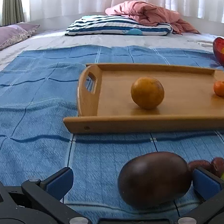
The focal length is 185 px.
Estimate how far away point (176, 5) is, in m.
1.457
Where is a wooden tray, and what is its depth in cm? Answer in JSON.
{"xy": [184, 122], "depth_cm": 25.9}
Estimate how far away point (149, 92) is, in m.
0.276
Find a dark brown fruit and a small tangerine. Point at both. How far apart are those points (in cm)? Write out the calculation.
Dark brown fruit: pixel (155, 180), depth ≈ 13.2 cm
Small tangerine: pixel (221, 88), depth ≈ 35.4 cm
Offset in the image plane ≈ 20.4 cm
Depth offset = 35.4 - 13.2 = 22.2 cm
Distance = √(offset in the image plane² + depth offset²) = √(20.4² + 22.2²) = 30.1 cm
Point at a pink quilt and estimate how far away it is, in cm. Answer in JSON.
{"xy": [149, 14], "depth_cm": 106.9}
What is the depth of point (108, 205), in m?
0.159
